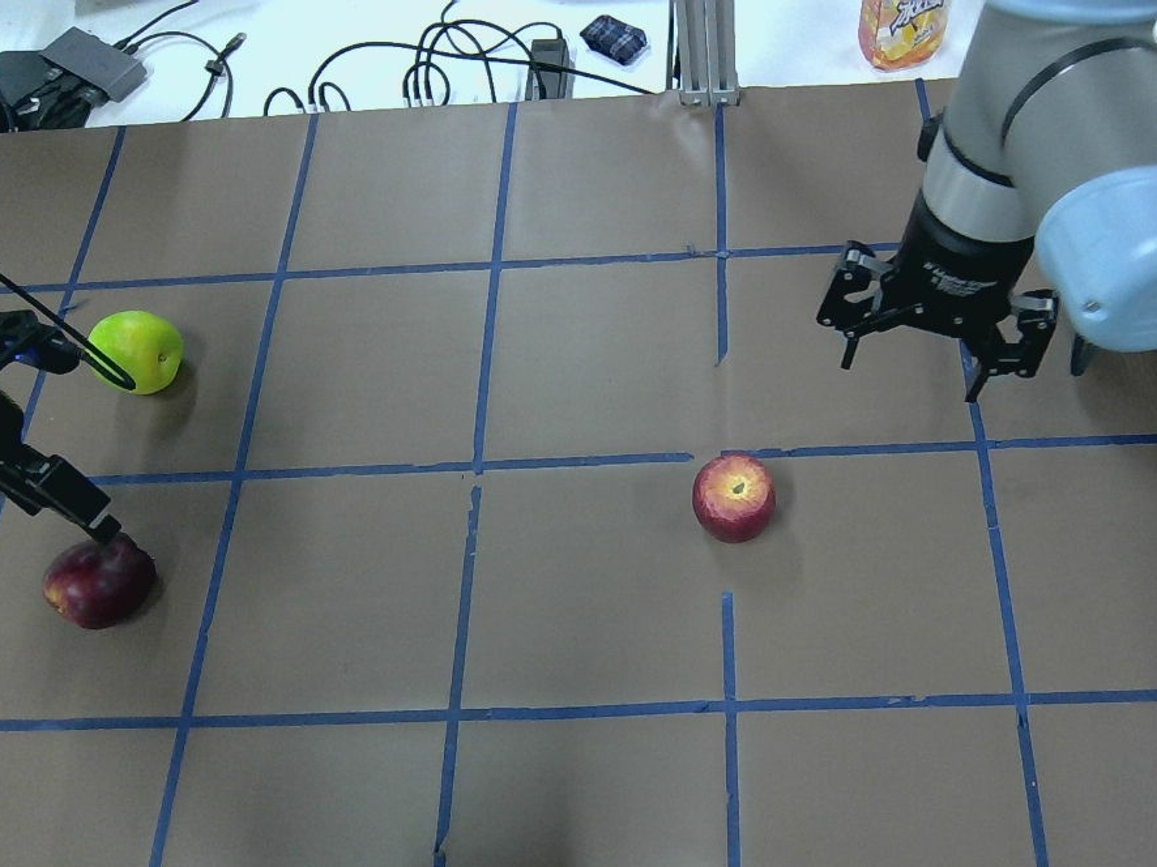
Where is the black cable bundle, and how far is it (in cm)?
(482, 43), 121.9 cm
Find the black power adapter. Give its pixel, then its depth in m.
(539, 84), 1.161 m
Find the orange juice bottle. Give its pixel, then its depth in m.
(892, 34), 1.143 m
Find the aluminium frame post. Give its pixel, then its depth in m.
(705, 29), 0.972 m
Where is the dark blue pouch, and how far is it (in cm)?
(624, 43), 120.4 cm
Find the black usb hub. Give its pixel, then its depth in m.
(59, 85), 1.229 m
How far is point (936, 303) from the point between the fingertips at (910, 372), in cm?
12.4
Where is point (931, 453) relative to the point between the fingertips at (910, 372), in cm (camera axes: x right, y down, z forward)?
6.5, 5.6, 20.2
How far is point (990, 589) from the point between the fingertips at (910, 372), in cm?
25.5
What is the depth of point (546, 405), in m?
0.916
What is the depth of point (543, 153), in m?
1.050
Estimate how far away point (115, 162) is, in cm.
109.1
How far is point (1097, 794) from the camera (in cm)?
74.2
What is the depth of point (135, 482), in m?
0.908
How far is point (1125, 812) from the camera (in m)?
0.736
